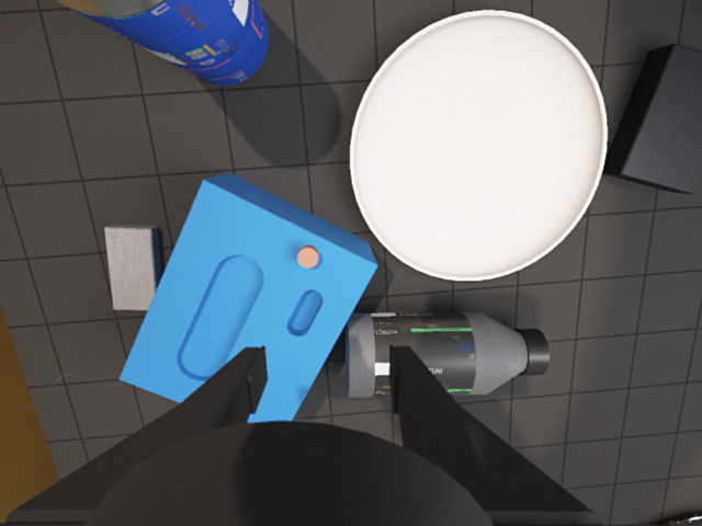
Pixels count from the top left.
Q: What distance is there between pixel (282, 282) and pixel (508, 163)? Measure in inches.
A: 6 inches
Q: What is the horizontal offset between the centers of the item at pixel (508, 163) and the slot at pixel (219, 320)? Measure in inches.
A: 7 inches
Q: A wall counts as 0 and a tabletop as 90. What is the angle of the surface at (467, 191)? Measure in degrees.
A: 90 deg
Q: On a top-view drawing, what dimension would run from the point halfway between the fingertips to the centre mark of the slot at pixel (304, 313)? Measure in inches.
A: 1 inch
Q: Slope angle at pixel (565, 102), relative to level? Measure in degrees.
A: 23 deg
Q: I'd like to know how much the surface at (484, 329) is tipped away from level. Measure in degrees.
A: 61 deg
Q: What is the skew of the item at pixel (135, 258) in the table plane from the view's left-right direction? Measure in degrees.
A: 87 deg
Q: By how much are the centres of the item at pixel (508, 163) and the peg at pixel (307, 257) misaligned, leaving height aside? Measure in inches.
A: 4 inches
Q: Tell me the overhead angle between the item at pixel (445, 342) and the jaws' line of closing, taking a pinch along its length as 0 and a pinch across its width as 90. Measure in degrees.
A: 2 deg
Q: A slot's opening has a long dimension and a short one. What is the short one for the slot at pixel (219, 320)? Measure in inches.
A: 1 inch
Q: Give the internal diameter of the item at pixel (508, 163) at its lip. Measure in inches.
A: 6 inches
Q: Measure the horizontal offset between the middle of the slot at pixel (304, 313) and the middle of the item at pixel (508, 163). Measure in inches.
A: 5 inches
